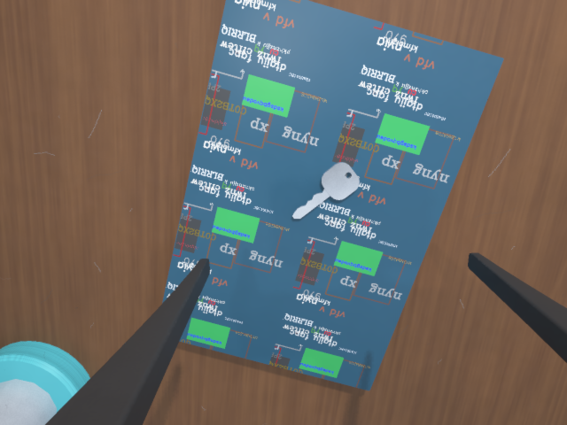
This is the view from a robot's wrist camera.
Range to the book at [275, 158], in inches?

Approximately 9.5 inches

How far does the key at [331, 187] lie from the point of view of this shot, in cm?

Approximately 24.1 centimetres

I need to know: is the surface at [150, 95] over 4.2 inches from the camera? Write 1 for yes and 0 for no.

1

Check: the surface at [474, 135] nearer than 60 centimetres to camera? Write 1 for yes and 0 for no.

1

